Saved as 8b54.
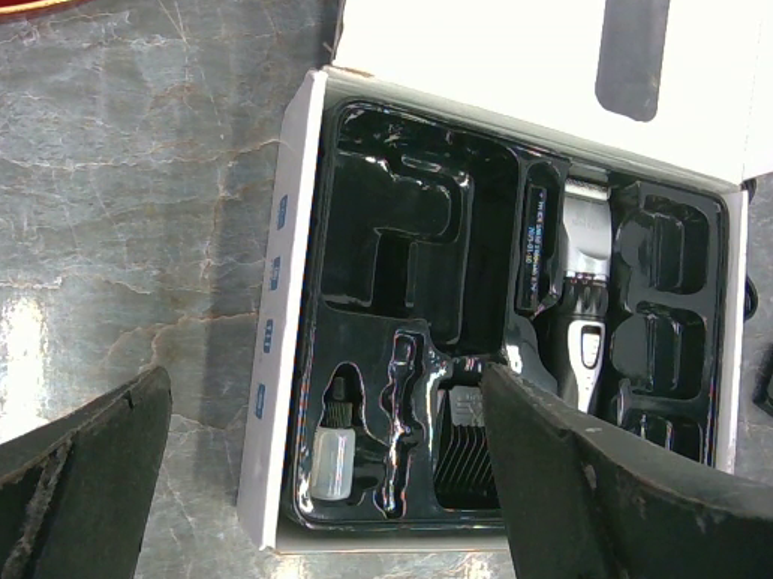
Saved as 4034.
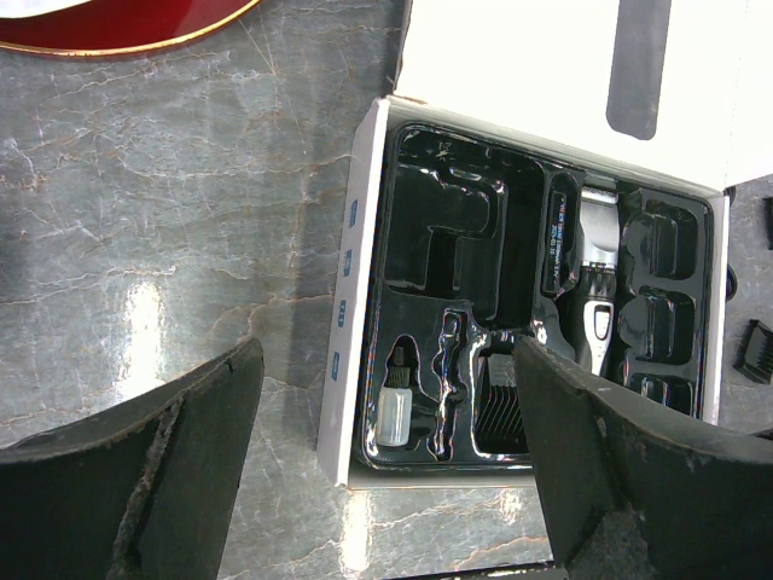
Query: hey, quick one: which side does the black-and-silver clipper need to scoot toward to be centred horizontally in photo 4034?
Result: left
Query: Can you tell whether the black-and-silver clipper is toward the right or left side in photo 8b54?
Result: right
